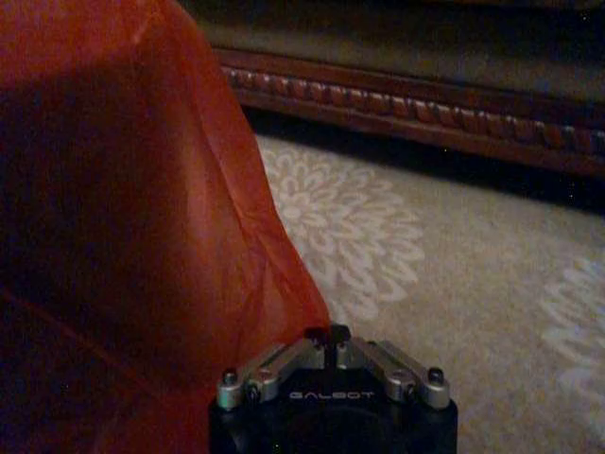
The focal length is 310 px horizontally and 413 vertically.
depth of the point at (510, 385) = 0.331 metres
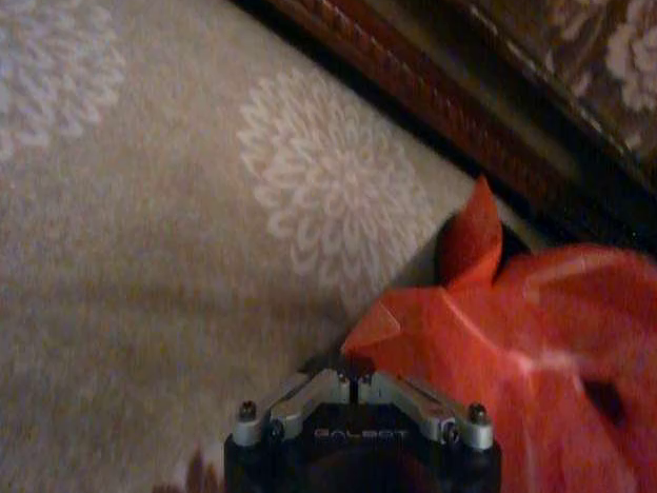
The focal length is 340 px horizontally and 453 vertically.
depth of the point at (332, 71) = 0.800 metres
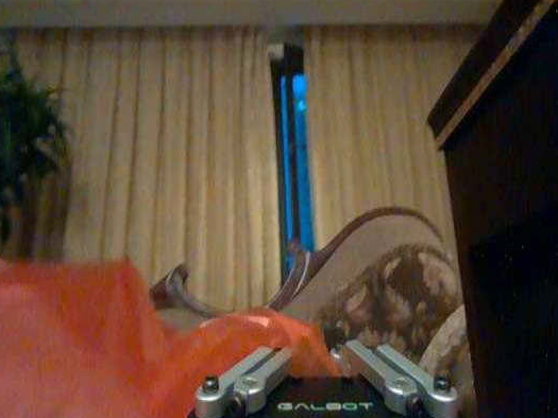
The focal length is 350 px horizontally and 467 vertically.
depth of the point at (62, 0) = 2.475 metres
